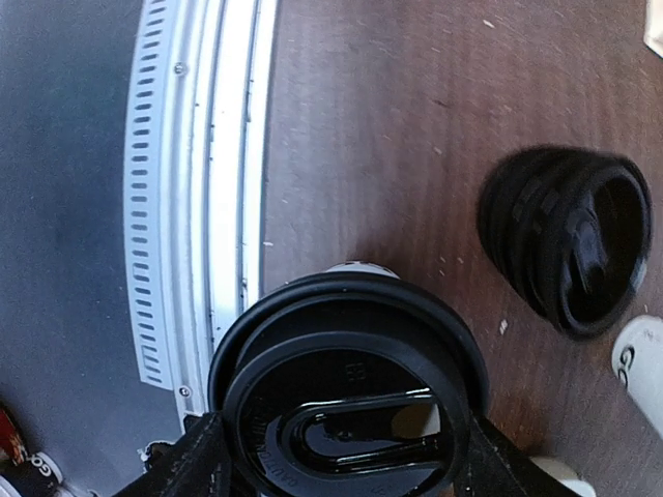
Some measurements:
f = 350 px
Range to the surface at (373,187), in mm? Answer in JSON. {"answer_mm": 235}
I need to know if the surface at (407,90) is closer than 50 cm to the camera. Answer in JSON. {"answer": true}
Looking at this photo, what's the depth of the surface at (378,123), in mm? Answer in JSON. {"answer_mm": 227}
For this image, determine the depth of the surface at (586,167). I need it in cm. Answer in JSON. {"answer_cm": 12.3}
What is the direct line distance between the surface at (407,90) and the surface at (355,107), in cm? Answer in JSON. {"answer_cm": 3.8}
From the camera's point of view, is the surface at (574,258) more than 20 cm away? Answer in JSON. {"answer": false}
